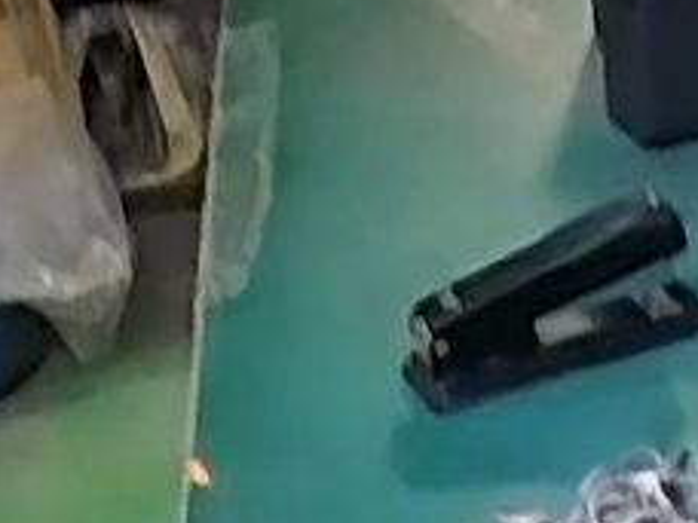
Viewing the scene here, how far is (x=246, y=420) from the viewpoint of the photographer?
755 mm

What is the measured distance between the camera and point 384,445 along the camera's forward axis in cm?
70.7

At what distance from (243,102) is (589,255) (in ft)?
1.223

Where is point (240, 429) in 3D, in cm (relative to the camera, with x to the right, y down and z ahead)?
(-4.4, 6.8, 75.1)

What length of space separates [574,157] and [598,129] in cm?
1.9

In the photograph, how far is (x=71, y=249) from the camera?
232.1 centimetres

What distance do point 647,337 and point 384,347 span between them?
0.110 metres

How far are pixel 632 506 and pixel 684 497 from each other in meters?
0.022

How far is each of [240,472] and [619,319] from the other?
0.167 metres

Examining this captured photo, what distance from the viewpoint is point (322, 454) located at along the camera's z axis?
2.336 feet

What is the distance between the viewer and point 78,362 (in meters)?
2.349

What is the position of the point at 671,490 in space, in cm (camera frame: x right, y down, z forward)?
(10.6, 7.6, 59.2)

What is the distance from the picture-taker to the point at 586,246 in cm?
72.2

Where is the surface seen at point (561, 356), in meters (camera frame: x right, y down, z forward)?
(0.088, 0.039, 0.750)

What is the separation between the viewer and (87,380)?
233.2 centimetres

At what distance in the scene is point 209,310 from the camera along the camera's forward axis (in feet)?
2.778

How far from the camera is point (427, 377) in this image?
2.426ft
